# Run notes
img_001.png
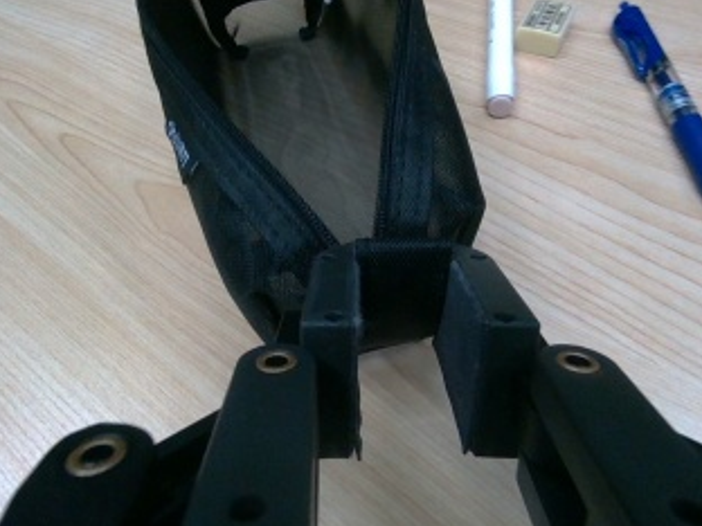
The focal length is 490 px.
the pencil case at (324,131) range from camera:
8.7 inches.
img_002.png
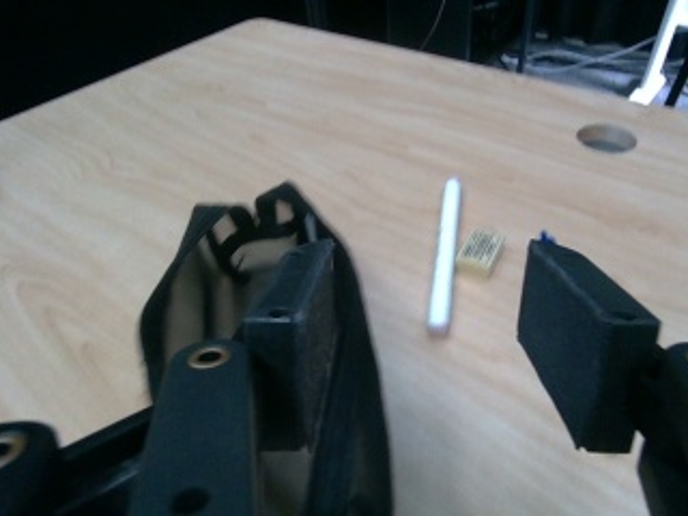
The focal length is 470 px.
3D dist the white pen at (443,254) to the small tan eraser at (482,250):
1.0 inches.
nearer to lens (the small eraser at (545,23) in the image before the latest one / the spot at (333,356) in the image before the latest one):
The spot at (333,356) in the image before the latest one.
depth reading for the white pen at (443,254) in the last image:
11.7 inches.
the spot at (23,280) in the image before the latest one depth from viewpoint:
7.5 inches.
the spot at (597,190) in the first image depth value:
7.8 inches.
